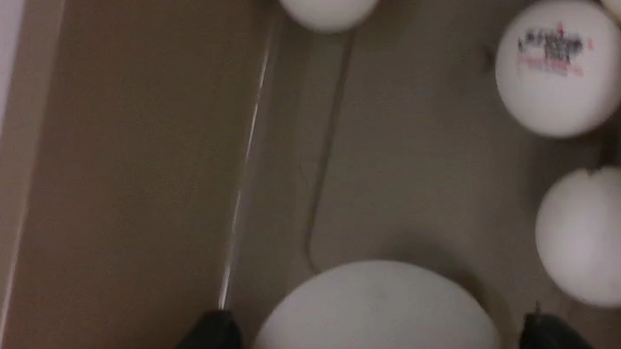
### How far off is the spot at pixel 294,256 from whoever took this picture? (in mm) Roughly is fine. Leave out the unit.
310

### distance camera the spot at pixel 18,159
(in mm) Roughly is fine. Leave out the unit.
240

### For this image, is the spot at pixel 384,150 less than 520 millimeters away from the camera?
yes

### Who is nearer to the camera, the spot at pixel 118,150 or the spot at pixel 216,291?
spot at pixel 118,150

